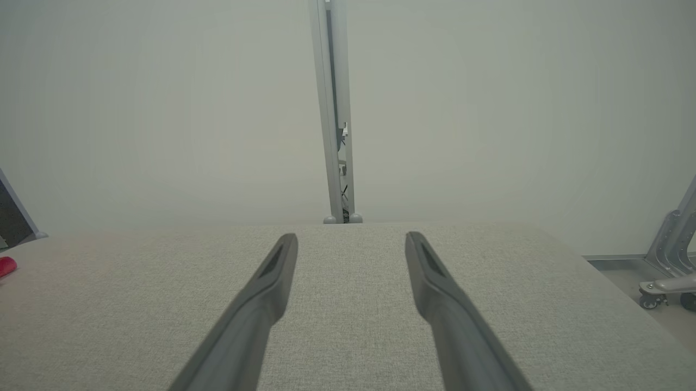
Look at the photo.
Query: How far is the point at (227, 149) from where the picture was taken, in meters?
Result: roughly 0.712 m
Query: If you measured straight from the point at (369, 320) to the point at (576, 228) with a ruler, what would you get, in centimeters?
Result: roughly 82.9 cm
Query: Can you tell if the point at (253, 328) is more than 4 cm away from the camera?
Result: yes
